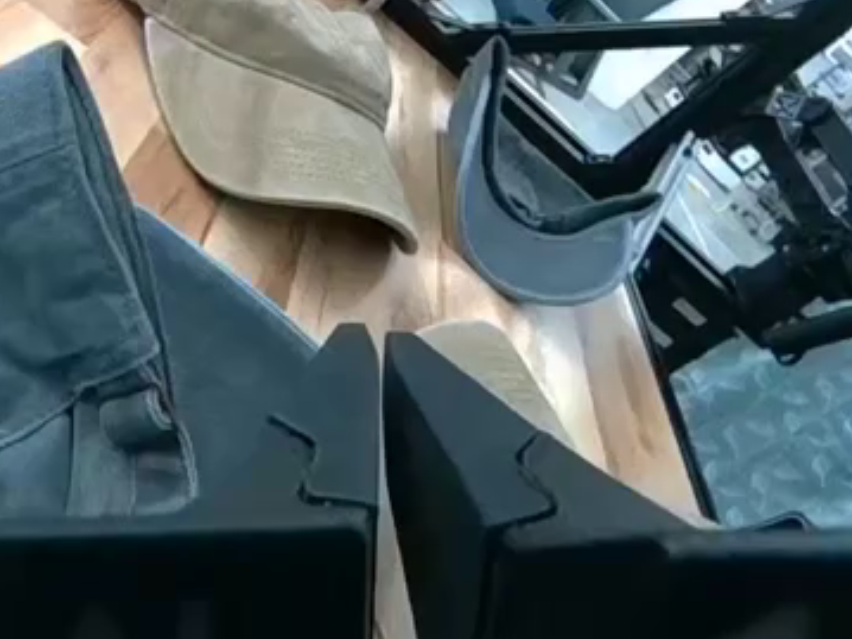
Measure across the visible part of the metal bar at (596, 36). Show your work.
True size ≈ 29.3 cm
Edge pixels: (454, 41), (781, 31)
Size in the image = √((781 - 454)² + (41 - 31)²) = 327 px
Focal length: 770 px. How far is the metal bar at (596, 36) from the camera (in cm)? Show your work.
Distance = focal length · true size / size in the image = 770 · 29.3 / 327 = 69.0 cm
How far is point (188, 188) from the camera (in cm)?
32.4
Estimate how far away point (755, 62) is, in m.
0.702
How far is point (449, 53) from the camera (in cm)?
77.4
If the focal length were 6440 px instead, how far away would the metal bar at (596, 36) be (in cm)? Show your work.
Distance = focal length · true size / size in the image = 6440 · 29.3 / 327 = 577.0 cm
